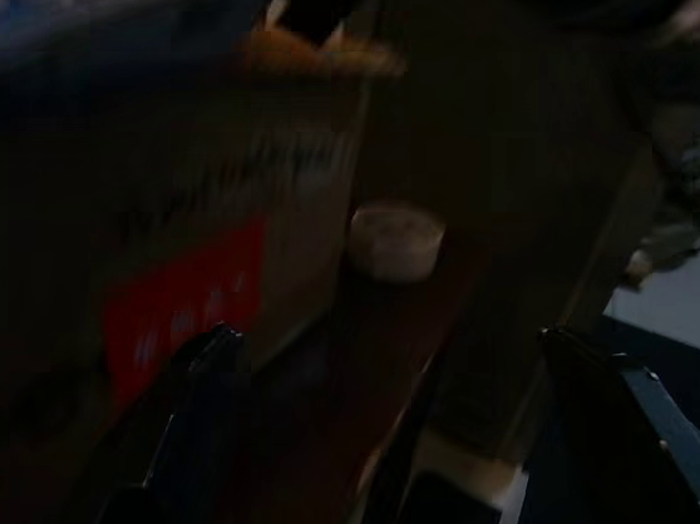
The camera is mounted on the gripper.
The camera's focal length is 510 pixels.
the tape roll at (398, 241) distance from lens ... 438 millimeters
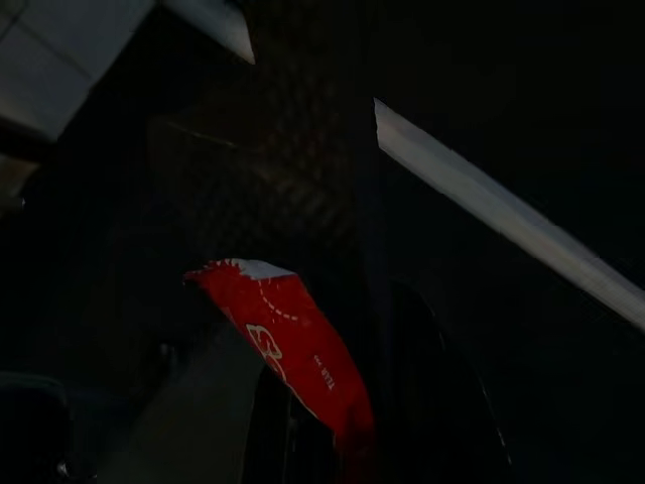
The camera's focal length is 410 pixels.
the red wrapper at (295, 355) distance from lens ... 60 millimeters
